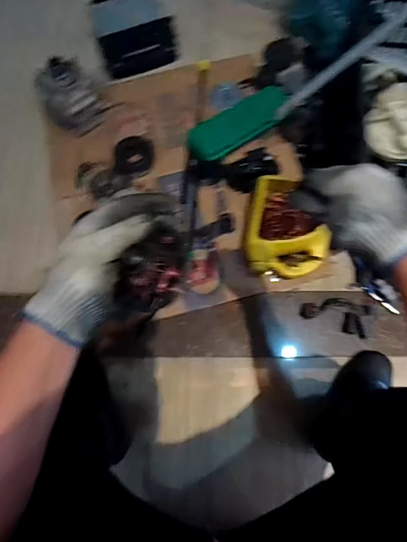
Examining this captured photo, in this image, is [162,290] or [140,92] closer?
[162,290]

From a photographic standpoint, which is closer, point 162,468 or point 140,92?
point 162,468

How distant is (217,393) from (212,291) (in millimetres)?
223

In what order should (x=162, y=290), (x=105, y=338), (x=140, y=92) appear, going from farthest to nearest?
(x=140, y=92), (x=105, y=338), (x=162, y=290)

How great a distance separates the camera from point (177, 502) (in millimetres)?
731

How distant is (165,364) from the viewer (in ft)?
2.65

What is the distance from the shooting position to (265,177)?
2.665 feet

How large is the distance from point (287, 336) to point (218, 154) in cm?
46.8

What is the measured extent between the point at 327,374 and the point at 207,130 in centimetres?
63.6

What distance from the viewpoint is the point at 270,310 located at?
84.5cm

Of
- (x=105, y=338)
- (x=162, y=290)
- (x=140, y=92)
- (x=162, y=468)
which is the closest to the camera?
(x=162, y=290)

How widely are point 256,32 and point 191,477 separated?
116.6 centimetres

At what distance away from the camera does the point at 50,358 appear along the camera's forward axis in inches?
12.57

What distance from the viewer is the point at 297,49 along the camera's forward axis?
3.462 feet

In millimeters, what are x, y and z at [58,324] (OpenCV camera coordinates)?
(-122, 45, 314)

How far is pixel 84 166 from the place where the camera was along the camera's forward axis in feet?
3.12

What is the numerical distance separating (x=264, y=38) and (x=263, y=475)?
1.13 meters

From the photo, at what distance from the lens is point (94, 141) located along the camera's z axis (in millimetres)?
1013

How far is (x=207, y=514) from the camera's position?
2.370 feet

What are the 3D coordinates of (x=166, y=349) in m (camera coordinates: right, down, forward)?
(-0.081, 0.173, 0.815)

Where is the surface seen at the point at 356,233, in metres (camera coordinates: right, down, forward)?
(0.144, -0.035, 0.339)

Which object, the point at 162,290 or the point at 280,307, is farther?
the point at 280,307

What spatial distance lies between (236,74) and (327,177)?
0.82 meters
